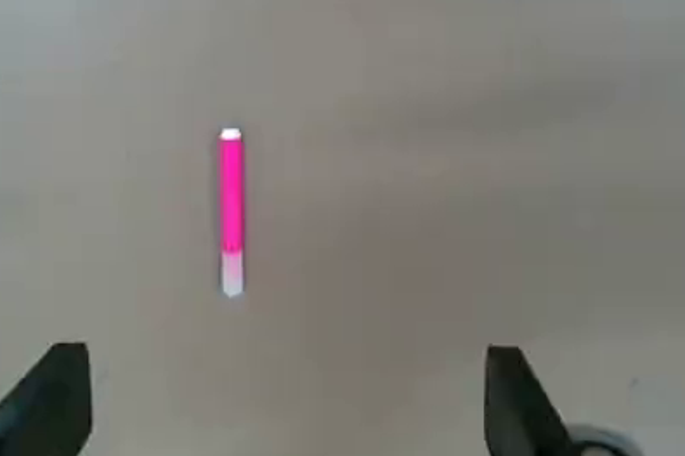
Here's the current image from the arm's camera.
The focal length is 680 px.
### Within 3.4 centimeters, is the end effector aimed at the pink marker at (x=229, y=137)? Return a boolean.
False

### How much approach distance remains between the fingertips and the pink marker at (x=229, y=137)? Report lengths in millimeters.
The pink marker at (x=229, y=137): 353 millimeters.

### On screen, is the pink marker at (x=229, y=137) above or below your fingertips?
In the picture, the pink marker at (x=229, y=137) is above the fingertips.

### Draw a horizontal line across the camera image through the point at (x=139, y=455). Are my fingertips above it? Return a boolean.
True.

